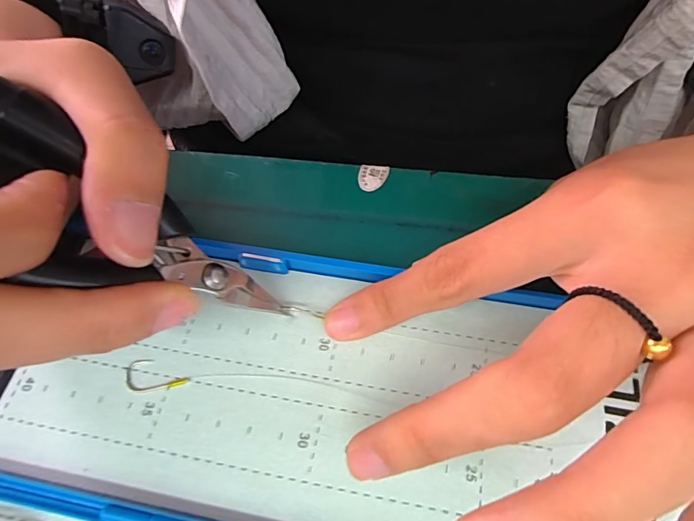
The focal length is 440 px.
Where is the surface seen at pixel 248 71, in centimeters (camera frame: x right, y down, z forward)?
(-5.4, -10.3, 24.0)

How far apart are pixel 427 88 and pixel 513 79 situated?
1.88 inches

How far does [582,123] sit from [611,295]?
0.20 meters

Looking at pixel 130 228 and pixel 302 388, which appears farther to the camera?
pixel 302 388

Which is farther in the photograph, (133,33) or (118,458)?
(133,33)

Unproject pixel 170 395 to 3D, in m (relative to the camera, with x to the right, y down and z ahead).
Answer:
(-0.057, 0.044, 0.142)

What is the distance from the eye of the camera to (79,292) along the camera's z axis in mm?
100

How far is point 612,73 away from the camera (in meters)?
0.21

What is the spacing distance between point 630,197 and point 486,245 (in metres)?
0.04

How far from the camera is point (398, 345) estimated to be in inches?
5.78

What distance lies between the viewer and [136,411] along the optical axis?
0.14 m

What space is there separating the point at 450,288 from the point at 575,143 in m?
0.20

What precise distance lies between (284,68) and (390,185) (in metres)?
0.11

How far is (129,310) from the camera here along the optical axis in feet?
0.34

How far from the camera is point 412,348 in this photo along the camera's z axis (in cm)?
14.6

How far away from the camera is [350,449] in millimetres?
115

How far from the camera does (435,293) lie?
13.3 centimetres

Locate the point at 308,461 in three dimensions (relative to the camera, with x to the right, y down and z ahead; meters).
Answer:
(-0.011, 0.060, 0.132)

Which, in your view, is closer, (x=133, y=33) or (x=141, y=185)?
(x=141, y=185)

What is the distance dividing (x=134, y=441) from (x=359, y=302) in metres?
0.08

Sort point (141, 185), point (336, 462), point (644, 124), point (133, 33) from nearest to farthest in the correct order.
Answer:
point (141, 185) < point (336, 462) < point (133, 33) < point (644, 124)

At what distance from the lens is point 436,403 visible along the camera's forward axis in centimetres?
10.3

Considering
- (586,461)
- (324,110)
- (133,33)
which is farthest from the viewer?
(324,110)
